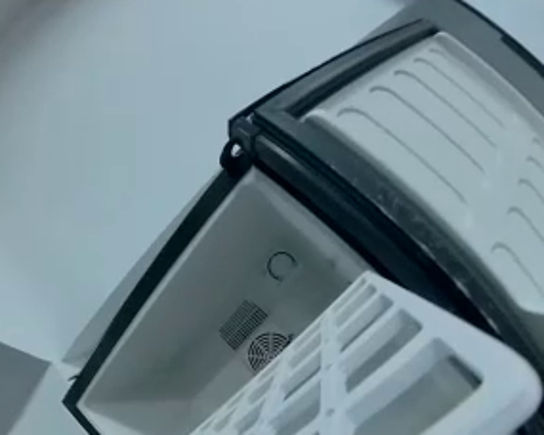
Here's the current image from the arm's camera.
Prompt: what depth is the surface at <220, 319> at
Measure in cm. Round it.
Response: Approximately 45 cm.

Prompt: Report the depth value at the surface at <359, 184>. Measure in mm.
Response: Approximately 210 mm.

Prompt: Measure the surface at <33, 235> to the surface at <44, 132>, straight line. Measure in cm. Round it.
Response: 38 cm

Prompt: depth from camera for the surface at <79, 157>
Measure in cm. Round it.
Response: I'd estimate 81 cm.

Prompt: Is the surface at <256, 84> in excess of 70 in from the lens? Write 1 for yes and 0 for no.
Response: 0

